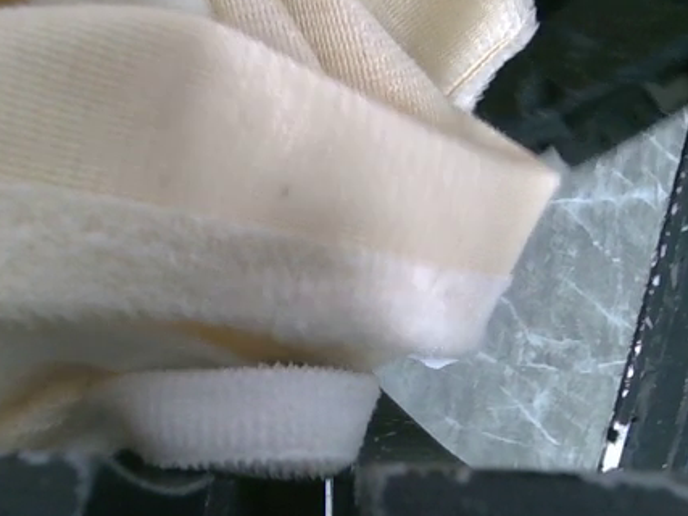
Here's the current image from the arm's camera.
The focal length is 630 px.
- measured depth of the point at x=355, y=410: 7.0 cm
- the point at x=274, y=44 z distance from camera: 6.9 cm
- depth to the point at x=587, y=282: 32.3 cm
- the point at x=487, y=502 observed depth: 3.3 cm
